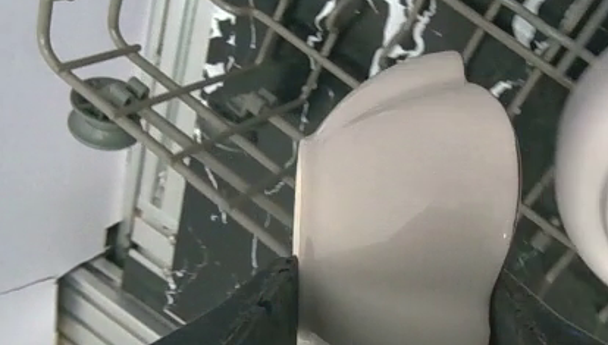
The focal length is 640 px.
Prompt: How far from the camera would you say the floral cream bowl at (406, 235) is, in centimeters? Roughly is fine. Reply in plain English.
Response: In this image, the depth of the floral cream bowl at (406, 235) is roughly 11 cm.

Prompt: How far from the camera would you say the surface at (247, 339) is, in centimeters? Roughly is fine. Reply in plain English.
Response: In this image, the depth of the surface at (247, 339) is roughly 10 cm.

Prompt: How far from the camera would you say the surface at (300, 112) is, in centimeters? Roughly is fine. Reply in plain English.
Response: In this image, the depth of the surface at (300, 112) is roughly 33 cm.

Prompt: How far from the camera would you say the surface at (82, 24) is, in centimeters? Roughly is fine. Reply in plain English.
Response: In this image, the depth of the surface at (82, 24) is roughly 37 cm.

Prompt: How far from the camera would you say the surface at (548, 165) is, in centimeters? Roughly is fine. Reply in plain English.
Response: In this image, the depth of the surface at (548, 165) is roughly 26 cm.

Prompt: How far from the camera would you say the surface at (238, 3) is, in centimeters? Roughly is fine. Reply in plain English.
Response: In this image, the depth of the surface at (238, 3) is roughly 32 cm.

